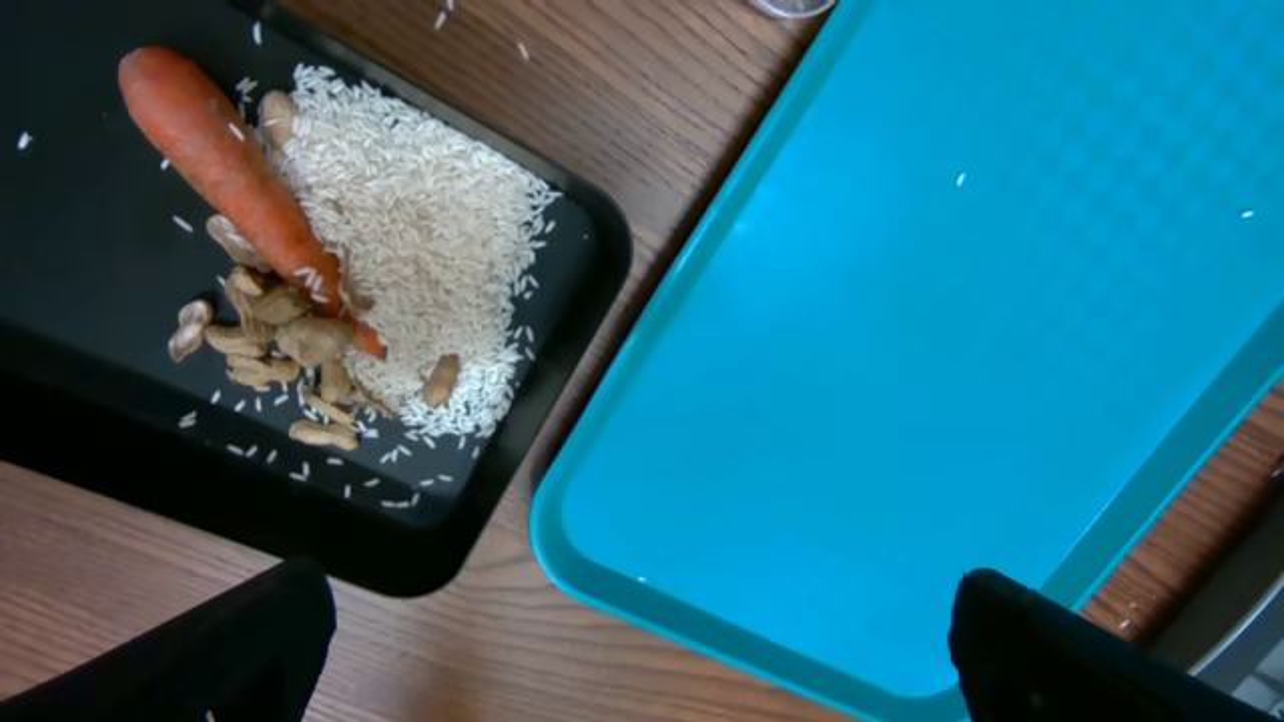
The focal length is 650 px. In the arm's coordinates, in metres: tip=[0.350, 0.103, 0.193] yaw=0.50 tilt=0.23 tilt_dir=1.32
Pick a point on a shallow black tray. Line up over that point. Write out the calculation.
Shallow black tray: pixel (59, 281)
Spot straight below the gripper: (570, 315)
Offset right in the picture ~ -0.195 m
Offset up in the picture ~ 0.016 m
Picture right, in the arm's axes = (cos(yaw), sin(yaw)) = (cos(0.50), sin(0.50)) = (0.878, 0.479)
Picture up, in the arm's axes = (-sin(yaw), cos(yaw)) = (-0.479, 0.878)
Move = offset right * picture right + offset up * picture up = -0.195 * (0.878, 0.479) + 0.016 * (-0.479, 0.878) = (-0.179, -0.079) m
Goal = tip + move = (0.350, 0.103) + (-0.179, -0.079) = (0.171, 0.024) m
Length of the move = sqrt((-0.179)**2 + (-0.079)**2) = 0.196 m
Lined up before the move (within 0.02 m)? 0.196 >= 0.02, so no
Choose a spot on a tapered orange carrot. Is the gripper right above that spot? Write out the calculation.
Tapered orange carrot: pixel (229, 181)
Spot straight below the gripper: (570, 315)
Offset right in the picture ~ -0.118 m
Offset up in the picture ~ 0.054 m
Picture right, in the arm's axes = (cos(yaw), sin(yaw)) = (cos(0.50), sin(0.50)) = (0.878, 0.479)
Picture up, in the arm's axes = (-sin(yaw), cos(yaw)) = (-0.479, 0.878)
Move = offset right * picture right + offset up * picture up = -0.118 * (0.878, 0.479) + 0.054 * (-0.479, 0.878) = (-0.129, -0.009) m
Goal = tip + move = (0.350, 0.103) + (-0.129, -0.009) = (0.221, 0.094) m
Length of the move = sqrt((-0.129)**2 + (-0.009)**2) = 0.129 m
Lined up (within 0.02 m)? 0.129 >= 0.02, so no
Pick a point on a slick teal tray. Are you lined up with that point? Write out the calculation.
Slick teal tray: pixel (964, 301)
Spot straight below the gripper: (570, 315)
Offset right in the picture ~ 0.184 m
Offset up in the picture ~ 0.002 m
Picture right, in the arm's axes = (cos(yaw), sin(yaw)) = (cos(0.50), sin(0.50)) = (0.878, 0.479)
Picture up, in the arm's axes = (-sin(yaw), cos(yaw)) = (-0.479, 0.878)
Move = offset right * picture right + offset up * picture up = 0.184 * (0.878, 0.479) + 0.002 * (-0.479, 0.878) = (0.161, 0.090) m
Goal = tip + move = (0.350, 0.103) + (0.161, 0.090) = (0.511, 0.193) m
Length of the move = sqrt(0.161**2 + 0.090**2) = 0.184 m
Lined up (within 0.02 m)? 0.184 >= 0.02, so no
